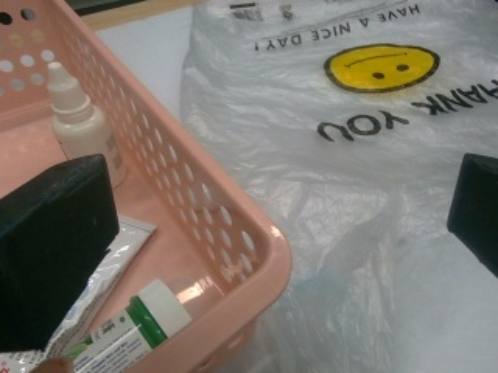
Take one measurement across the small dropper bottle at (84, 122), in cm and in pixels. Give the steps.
Actual span ≈ 3.0 cm
Endpoints: (56, 137), (104, 113)
Apparent span = √((104 - 56)² + (137 - 113)²) = 54 px
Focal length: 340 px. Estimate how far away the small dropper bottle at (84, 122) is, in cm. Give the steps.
Depth = focal length · actual span / apparent span = 340 · 3.0 / 54 = 18.9 cm
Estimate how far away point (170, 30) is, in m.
0.39
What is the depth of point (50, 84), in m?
0.18
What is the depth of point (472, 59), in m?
0.36
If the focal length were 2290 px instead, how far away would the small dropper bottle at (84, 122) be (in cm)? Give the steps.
Depth = focal length · actual span / apparent span = 2290 · 3.0 / 54 = 127.2 cm
